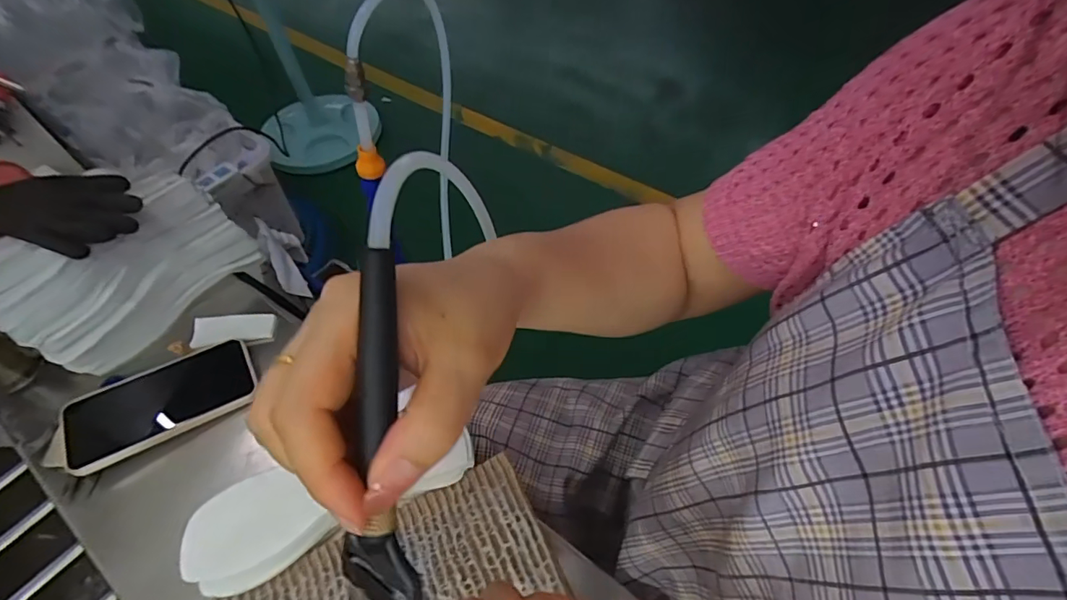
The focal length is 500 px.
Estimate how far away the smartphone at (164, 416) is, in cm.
47.7
